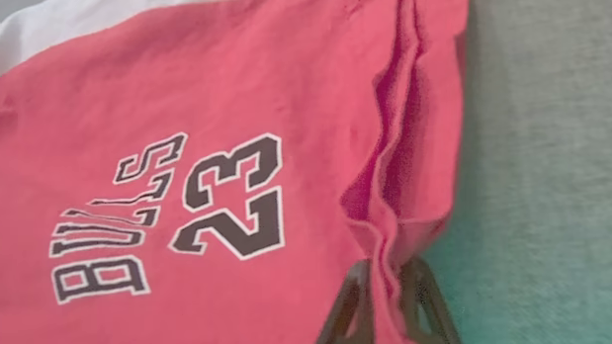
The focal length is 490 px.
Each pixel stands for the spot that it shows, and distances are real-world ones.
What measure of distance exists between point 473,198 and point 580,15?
6.2 centimetres

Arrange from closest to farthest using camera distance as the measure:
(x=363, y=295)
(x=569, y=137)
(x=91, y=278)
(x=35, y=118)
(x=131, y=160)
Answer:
(x=363, y=295) < (x=569, y=137) < (x=91, y=278) < (x=131, y=160) < (x=35, y=118)

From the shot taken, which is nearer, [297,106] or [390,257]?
[390,257]

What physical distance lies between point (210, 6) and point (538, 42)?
0.105m

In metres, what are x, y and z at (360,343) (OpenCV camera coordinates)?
(0.009, 0.028, 0.076)

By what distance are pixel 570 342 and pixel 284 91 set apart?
9.9 centimetres

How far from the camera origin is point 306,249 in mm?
114

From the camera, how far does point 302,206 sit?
0.399ft

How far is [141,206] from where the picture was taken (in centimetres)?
14.6

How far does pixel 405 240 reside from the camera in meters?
0.100

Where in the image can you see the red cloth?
(125, 234)

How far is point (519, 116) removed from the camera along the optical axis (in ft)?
0.394

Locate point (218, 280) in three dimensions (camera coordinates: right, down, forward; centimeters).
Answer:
(-2.1, 2.6, 11.9)

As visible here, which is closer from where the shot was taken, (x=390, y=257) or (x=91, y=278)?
(x=390, y=257)

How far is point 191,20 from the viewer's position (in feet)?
0.572

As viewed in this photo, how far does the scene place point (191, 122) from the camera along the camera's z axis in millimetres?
157

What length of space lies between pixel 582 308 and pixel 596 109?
0.050 meters

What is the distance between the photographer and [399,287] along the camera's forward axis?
0.291 ft
